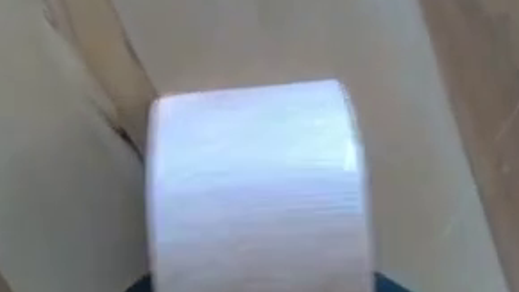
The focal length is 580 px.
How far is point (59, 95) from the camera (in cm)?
10.3
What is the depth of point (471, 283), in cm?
11.4
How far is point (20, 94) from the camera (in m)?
0.10
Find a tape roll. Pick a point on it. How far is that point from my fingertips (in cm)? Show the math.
Where the fingertips would meet: pixel (269, 291), depth: about 10.9 cm
Tape roll: pixel (258, 194), depth: about 8.6 cm
Forward = object depth - fingertip depth = 8.6 - 10.9 = -2.3 cm
Right of the fingertips: about -0.4 cm
Down from the fingertips: about -1.8 cm
Straight-line distance = sqrt(forward^2 + right^2 + down^2) = sqrt((-2.3)^2 + (-0.4)^2 + (-1.8)^2) = 2.9 cm
